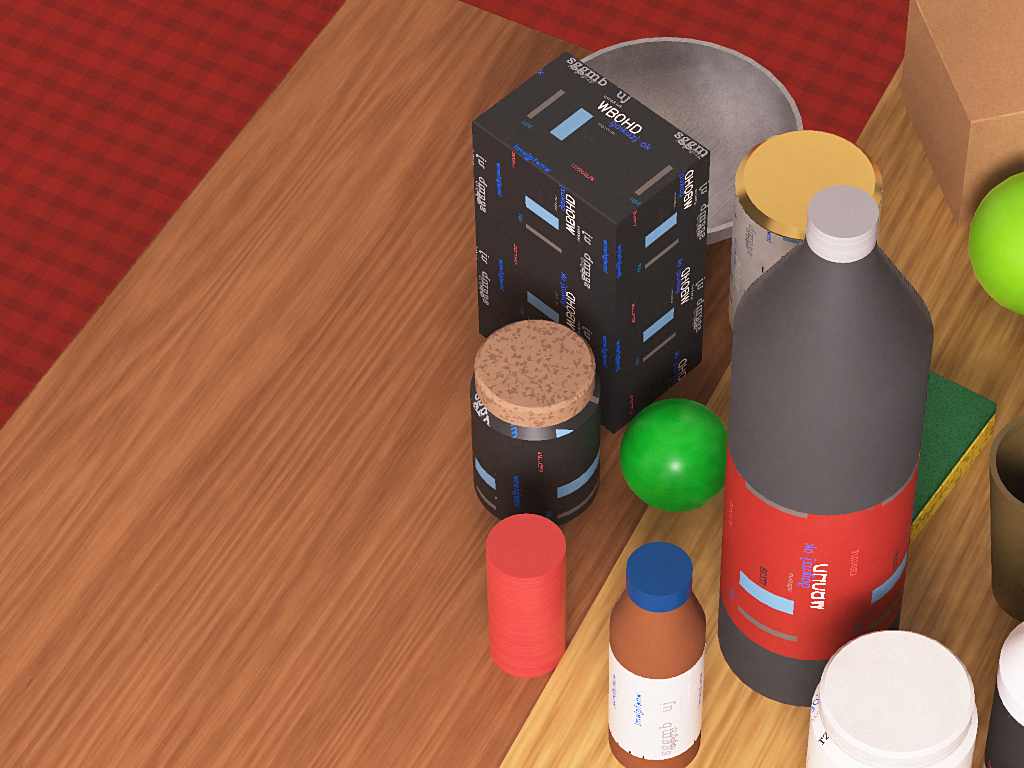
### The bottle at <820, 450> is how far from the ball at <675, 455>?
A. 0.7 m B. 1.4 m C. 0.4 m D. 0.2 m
D

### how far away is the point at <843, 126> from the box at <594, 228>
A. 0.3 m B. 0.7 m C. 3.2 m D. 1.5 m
D

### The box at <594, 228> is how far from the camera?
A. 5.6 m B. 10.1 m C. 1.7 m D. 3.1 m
C

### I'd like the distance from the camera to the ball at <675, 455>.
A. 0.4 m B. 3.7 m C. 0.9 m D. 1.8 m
D

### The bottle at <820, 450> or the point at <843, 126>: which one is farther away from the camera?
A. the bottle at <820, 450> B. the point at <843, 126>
B

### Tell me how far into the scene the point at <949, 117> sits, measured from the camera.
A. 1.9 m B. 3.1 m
A

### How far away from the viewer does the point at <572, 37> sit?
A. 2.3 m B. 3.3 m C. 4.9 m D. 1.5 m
B

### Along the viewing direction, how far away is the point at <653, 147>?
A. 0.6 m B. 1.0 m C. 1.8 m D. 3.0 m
C

